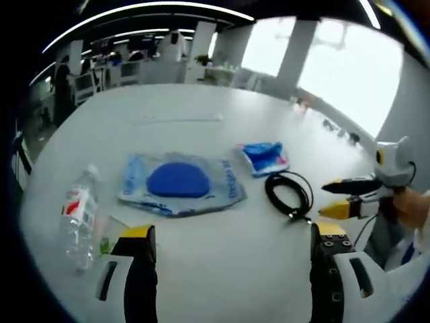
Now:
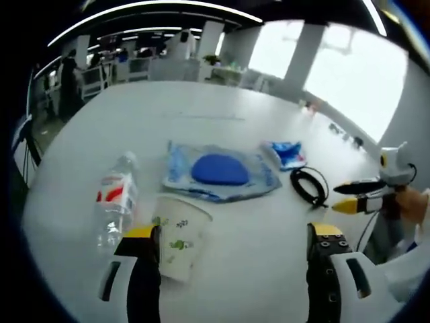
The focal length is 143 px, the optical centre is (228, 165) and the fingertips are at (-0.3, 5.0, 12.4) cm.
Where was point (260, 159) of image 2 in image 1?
[226, 165]
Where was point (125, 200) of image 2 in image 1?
[81, 214]
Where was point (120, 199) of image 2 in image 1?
[76, 213]
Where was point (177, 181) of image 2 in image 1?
[131, 193]
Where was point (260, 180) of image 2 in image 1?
[222, 191]
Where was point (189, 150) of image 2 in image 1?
[148, 159]
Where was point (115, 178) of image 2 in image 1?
[73, 193]
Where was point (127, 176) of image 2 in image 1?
[85, 190]
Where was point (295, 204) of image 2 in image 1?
[267, 217]
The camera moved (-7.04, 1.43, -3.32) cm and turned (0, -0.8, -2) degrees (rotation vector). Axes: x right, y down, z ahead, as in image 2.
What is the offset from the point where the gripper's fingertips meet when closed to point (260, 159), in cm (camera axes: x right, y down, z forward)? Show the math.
Match in image 1: (226, 165)
Lens distortion: small
Corrected for the turn = (226, 165) rotated by (0, 0.8, 2) degrees = (228, 165)
Shift in x = 228 − 260 = -32 px
Pixels from centre = 228 − 228 = 0 px
Depth = (focal length × move right − pixels from centre × move ahead) / shift = (143 × (-7.04) − 0 × (-3.32)) / (-32) = (-1006.72 − 0) / (-32) = -1006.72 / (-32) = 31.5 cm
Right of the camera = (x − centre x) × depth / focal length = (260 − 228) × 31.5 / 143 = 7.0 cm
Down from the camera = (y − centre y) × depth / focal length = (159 − 165) × 31.5 / 143 = -1.3 cm
Offset = (right, down, depth) − fingertips = (7.0, -1.3, 31.5) − (-0.3, 5.0, 12.4) = (7.3, -6.3, 19.1) cm
Between the fingers? no
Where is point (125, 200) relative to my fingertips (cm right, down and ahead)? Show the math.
Match in image 1: (81, 214)
Lens distortion: too large to triangulate
Depth by eye ≈ 13.6 cm
Right of the camera ≈ -12.5 cm
Down from the camera ≈ 4.3 cm
Offset = (right, down, depth) − fingertips = (-12.5, 4.3, 13.6) − (-0.3, 5.0, 12.4) = (-12.2, -0.7, 1.2) cm
Between the fingers? no
